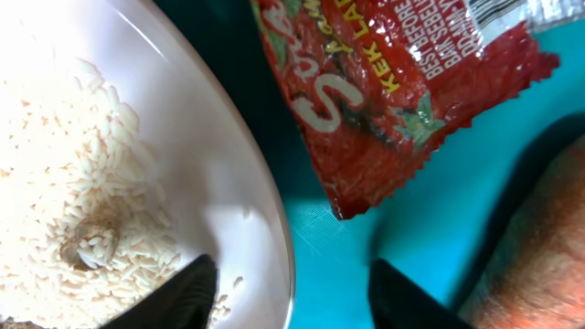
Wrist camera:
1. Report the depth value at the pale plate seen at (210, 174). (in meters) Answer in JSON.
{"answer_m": 0.084}
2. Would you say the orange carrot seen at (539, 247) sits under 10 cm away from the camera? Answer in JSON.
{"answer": true}
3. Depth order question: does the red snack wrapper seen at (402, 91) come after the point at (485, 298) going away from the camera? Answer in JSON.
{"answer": false}
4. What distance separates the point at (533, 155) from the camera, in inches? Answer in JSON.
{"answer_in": 3.1}
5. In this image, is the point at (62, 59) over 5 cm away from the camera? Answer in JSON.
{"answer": true}
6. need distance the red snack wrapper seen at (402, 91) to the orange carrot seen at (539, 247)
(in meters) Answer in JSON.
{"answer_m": 0.054}
